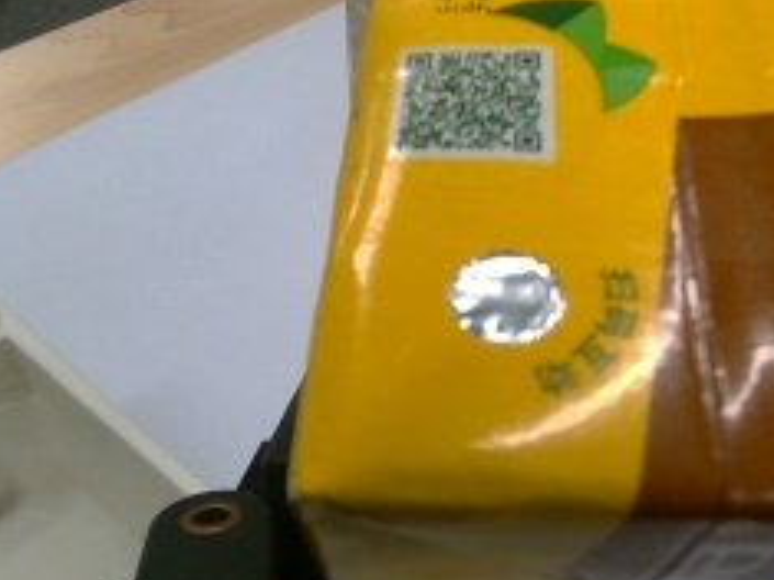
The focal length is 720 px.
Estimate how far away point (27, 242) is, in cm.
27.0
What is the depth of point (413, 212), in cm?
5.4
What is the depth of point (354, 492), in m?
0.046
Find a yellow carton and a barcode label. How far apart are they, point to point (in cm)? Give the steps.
Yellow carton: at (690, 423), depth ≈ 4.7 cm
Barcode label: at (475, 87), depth ≈ 5.8 cm
Offset across the image ≈ 3.0 cm
Depth offset = 5.8 − 4.7 = 1.1 cm
Straight-line distance = √(offset across the image² + depth offset²) = √(3.0² + 1.1²) = 3.2 cm
